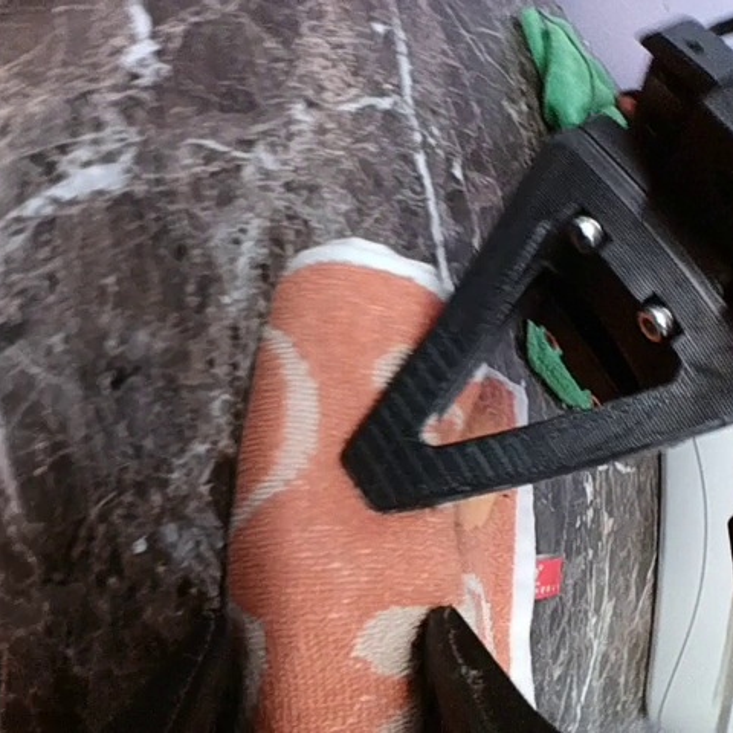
In this photo, is the gripper on the right or the left side of the green towel at (579, 90)? left
When the orange towel at (335, 579) is moved to the green towel at (579, 90), does it go right or left in the photo? right
For the gripper to reach the orange towel at (335, 579), is the correct image-space direction down or up? up
In the frame, which way do you look from the orange towel at (335, 579) to find the green towel at (579, 90): down or up? up
